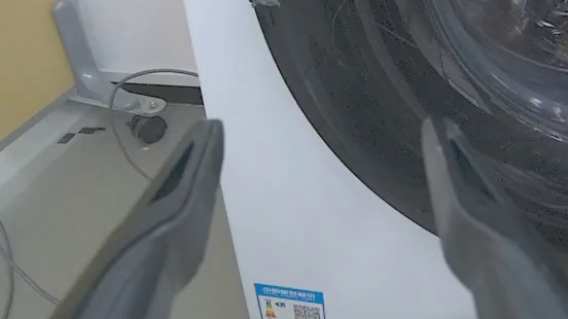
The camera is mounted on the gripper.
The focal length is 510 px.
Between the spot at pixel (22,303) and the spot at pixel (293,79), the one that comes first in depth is the spot at pixel (293,79).
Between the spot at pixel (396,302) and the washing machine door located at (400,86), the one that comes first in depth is the washing machine door located at (400,86).
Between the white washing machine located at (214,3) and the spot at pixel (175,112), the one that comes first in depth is the white washing machine located at (214,3).
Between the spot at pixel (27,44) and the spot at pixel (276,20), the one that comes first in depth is the spot at pixel (276,20).
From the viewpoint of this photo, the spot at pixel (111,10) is 0.998 meters away.
